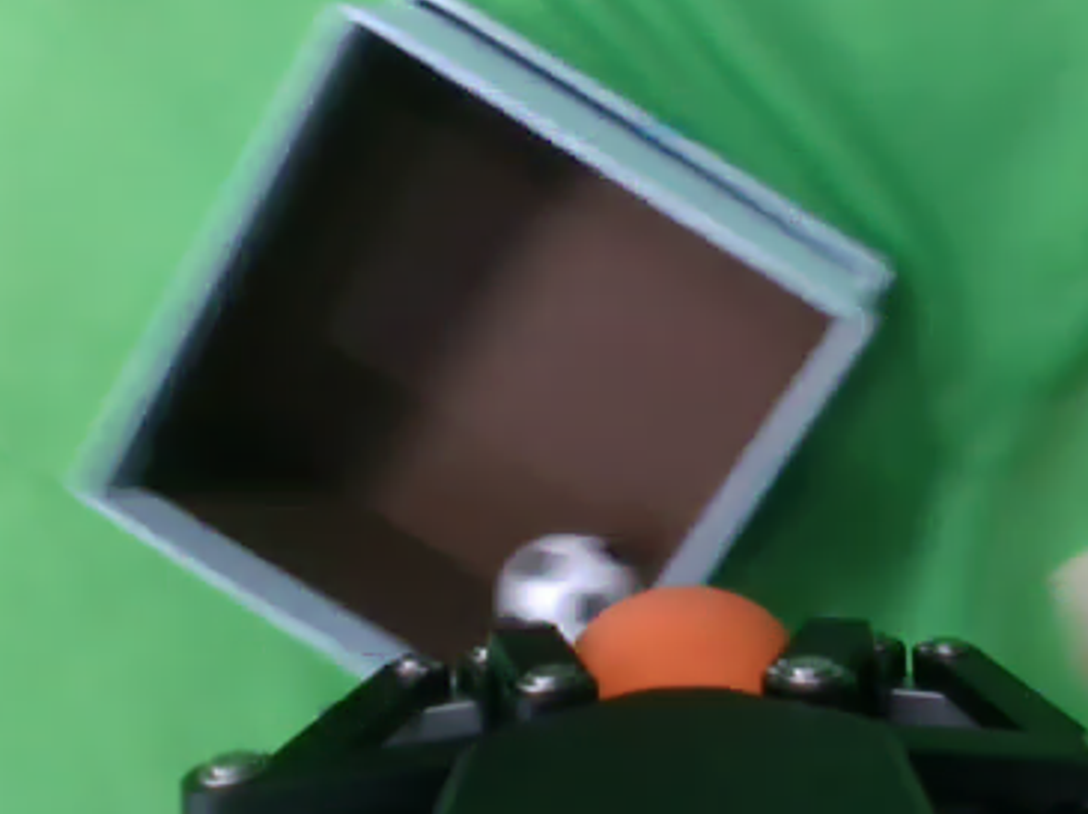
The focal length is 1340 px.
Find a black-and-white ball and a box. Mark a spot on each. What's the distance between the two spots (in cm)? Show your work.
Black-and-white ball: pixel (564, 576), depth ≈ 37.6 cm
Box: pixel (511, 329), depth ≈ 39.1 cm
Offset across the image ≈ 7.0 cm
Depth offset = 39.1 - 37.6 = 1.5 cm
Straight-line distance = √(offset across the image² + depth offset²) = √(7.0² + 1.5²) = 7.2 cm
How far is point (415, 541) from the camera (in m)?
0.403
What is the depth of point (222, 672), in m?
0.424
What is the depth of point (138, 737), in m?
0.432
